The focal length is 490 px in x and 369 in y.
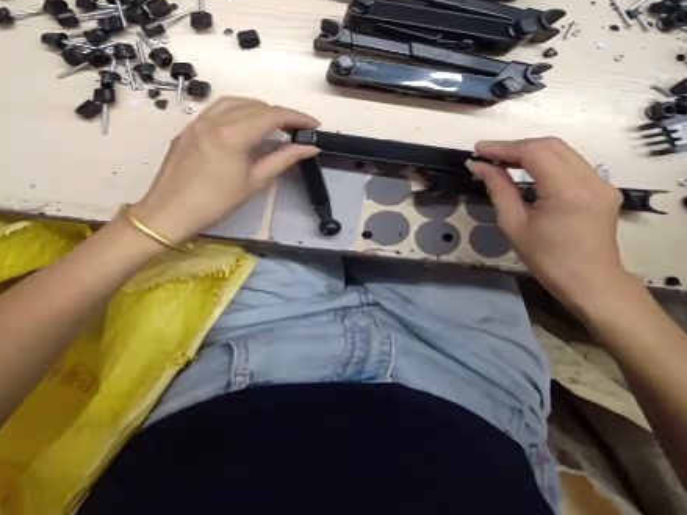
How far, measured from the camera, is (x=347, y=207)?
36.9cm

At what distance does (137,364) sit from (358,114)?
0.944ft

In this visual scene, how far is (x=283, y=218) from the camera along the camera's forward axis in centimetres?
36.8

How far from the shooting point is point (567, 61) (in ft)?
1.18

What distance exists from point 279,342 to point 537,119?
0.29 metres

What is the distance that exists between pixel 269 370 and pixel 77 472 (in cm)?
15.1

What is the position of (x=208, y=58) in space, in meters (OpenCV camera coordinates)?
(-0.102, -0.196, 0.329)

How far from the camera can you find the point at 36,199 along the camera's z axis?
1.139 feet

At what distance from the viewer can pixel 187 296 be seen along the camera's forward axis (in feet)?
1.29

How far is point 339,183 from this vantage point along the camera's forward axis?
36.0 cm

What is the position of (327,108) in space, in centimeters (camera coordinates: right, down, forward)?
(-1.1, -14.6, 34.7)

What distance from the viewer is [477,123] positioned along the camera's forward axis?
36.4 cm

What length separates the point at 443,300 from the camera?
18.47 inches

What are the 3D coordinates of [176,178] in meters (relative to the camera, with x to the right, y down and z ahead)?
(-0.091, -0.056, 0.258)

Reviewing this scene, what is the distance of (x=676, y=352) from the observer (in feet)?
0.99

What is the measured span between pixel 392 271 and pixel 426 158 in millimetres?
160
